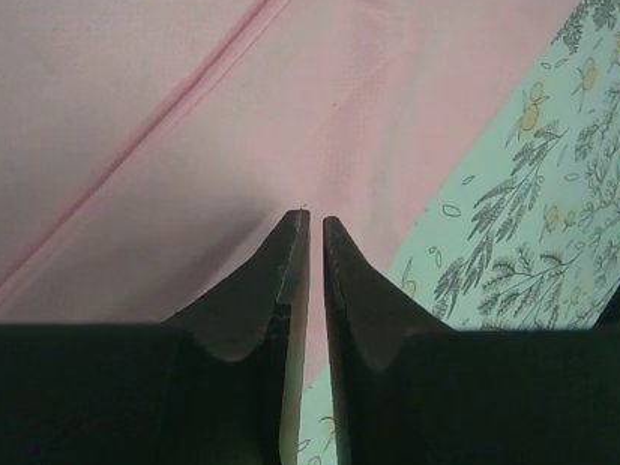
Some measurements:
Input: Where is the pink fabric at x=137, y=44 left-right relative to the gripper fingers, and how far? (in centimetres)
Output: 3.8 centimetres left
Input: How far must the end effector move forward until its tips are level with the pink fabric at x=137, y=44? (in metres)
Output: 0.019 metres
